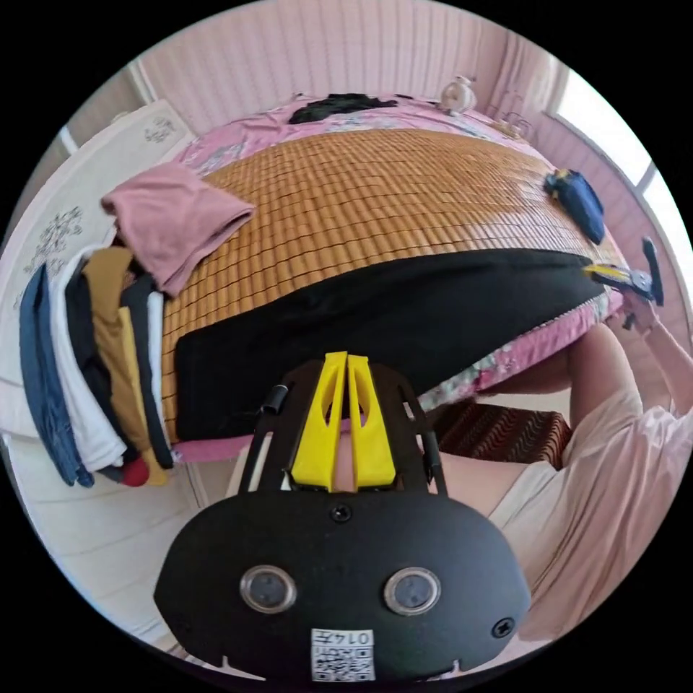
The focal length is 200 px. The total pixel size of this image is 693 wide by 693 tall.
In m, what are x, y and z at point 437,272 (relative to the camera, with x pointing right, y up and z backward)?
(0.142, 0.129, -0.290)

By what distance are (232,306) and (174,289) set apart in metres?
0.155

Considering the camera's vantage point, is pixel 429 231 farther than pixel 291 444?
Yes

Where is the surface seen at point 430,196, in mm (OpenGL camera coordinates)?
(187, 356, -358)

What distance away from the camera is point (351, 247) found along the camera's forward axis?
1.055 feet

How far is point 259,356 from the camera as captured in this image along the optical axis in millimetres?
274

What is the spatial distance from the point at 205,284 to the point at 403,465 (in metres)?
0.431

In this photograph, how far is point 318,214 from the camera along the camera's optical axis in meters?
0.350

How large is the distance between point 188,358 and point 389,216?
444mm

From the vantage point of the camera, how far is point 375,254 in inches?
12.47

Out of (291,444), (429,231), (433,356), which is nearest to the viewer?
(291,444)

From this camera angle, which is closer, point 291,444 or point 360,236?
point 291,444

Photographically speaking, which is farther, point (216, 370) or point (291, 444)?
point (216, 370)

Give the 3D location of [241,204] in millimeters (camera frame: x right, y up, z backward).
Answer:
(-223, 310, -320)

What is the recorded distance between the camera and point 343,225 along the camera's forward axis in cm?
33.5

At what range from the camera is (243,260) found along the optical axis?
33.1cm

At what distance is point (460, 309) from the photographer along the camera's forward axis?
0.279m

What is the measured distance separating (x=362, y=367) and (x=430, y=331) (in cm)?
19.8

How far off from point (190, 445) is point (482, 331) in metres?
0.513

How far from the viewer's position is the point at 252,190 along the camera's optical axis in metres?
0.389

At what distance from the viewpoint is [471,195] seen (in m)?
0.365

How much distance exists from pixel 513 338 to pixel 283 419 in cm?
36.3

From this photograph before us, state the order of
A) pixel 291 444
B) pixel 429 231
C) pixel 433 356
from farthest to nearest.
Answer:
pixel 429 231, pixel 433 356, pixel 291 444
